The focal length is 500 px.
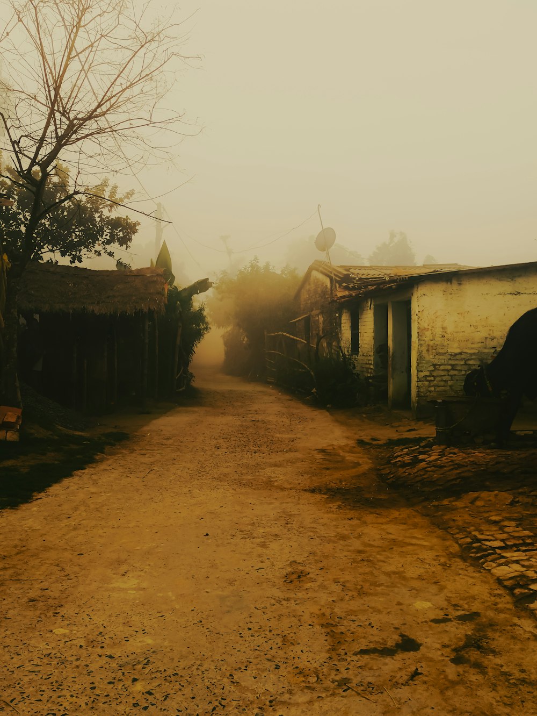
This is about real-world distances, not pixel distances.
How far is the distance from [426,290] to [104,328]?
25.1 feet

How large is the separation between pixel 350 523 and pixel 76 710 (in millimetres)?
3080

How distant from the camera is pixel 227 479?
6.53m

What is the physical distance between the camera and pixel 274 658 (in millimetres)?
2621

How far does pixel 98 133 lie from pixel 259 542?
7352mm

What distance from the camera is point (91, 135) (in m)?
8.43

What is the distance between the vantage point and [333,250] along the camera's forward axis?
7125 centimetres

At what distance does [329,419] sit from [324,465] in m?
4.36

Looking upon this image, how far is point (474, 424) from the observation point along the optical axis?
7254 millimetres

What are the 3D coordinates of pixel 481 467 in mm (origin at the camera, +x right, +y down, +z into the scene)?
(2616, 1343, 6109)

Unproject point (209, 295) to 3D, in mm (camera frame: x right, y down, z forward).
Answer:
(-4032, -4290, 34094)

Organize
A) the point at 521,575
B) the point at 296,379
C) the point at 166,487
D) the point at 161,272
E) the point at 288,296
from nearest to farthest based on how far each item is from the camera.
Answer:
1. the point at 521,575
2. the point at 166,487
3. the point at 161,272
4. the point at 296,379
5. the point at 288,296

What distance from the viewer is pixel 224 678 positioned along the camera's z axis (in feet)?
8.04

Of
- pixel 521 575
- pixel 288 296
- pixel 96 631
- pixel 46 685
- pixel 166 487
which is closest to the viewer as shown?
pixel 46 685

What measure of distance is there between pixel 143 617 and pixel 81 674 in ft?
1.96

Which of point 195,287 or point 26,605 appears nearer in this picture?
point 26,605

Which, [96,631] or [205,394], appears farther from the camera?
[205,394]

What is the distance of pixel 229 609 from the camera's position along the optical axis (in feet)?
10.3

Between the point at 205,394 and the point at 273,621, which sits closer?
the point at 273,621

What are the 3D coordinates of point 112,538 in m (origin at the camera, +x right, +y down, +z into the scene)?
(-1.38, 1.59, 4.39)

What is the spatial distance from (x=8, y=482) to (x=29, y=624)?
11.1ft

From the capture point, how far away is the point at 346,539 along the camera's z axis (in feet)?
14.3

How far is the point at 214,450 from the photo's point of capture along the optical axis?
8289mm
